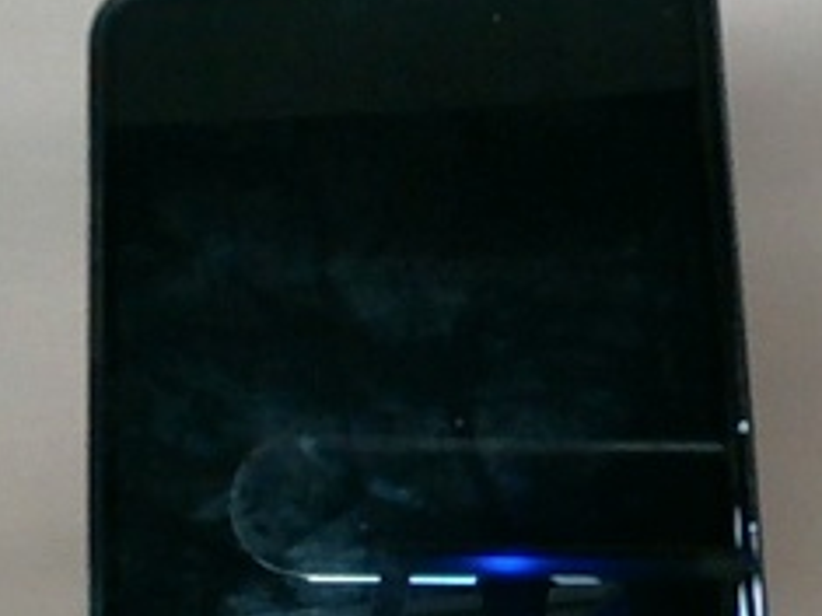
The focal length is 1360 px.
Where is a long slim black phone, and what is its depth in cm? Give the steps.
Pixel: (421, 411)
Edges: (93, 523), (757, 519)
Size in the image = sqrt((757 - 93)^2 + (523 - 519)^2) = 664 px
Physical size: about 6.7 cm
Distance from the camera = focal length * physical size / size in the image = 1360 * 6.7 / 664 = 13.7 cm
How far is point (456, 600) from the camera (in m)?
0.135
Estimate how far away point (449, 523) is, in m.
0.135
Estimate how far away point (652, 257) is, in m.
0.137
